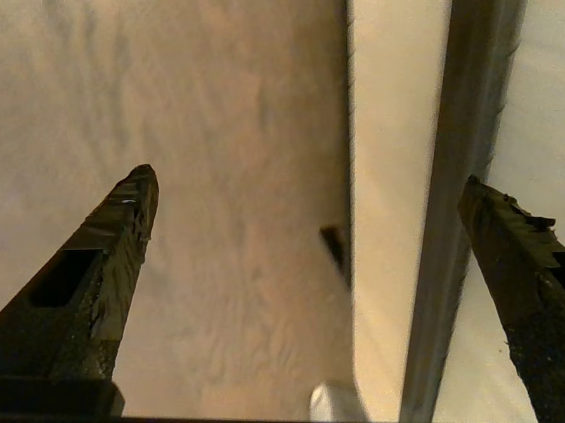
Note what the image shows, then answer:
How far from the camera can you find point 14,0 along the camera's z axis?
0.315 metres

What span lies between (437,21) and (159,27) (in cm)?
26.5

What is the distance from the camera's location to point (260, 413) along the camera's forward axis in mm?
715

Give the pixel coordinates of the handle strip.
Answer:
[461,171]

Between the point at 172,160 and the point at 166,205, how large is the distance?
0.055 m

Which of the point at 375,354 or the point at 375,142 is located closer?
the point at 375,142

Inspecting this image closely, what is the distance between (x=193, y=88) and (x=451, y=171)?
0.942ft

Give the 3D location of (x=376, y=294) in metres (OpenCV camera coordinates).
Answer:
(0.081, 0.072, 0.355)

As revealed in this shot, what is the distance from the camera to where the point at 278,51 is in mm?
392

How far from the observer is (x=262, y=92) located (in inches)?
16.14

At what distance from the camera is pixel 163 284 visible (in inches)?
20.03

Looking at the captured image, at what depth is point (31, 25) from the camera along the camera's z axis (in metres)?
0.326

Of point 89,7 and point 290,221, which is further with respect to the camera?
point 290,221

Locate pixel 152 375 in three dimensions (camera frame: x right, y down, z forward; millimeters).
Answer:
(-192, 241, 595)

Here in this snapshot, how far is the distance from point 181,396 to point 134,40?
52.8 cm

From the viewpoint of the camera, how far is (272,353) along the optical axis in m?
0.640

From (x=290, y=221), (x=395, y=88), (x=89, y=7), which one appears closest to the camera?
(x=395, y=88)

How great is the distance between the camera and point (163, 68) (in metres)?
0.373
